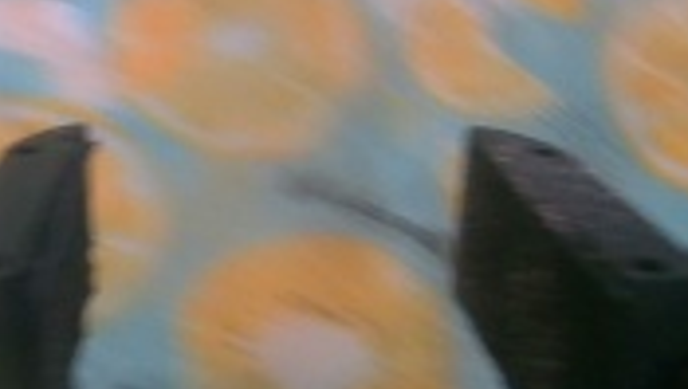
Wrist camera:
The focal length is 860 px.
Relative to the camera, pixel 304,76 sits at a depth of 17.3 cm.
As the crow flies, pixel 630,359 to pixel 340,245 is 9.3 cm.
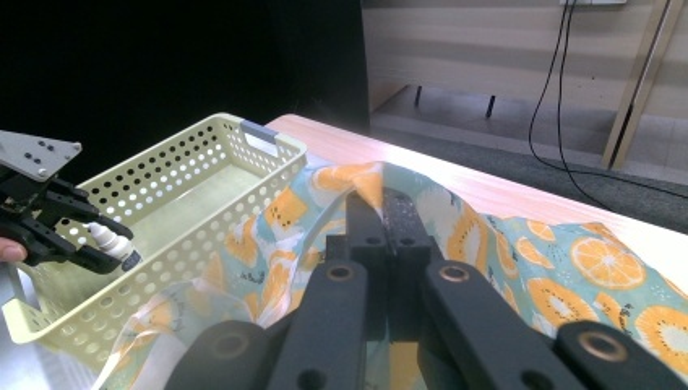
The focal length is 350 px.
Relative to the camera, pixel 182,52 sits at a depth of 104.6 cm.
As the crow flies, pixel 453,312 to pixel 640,99 is 146.5 cm.
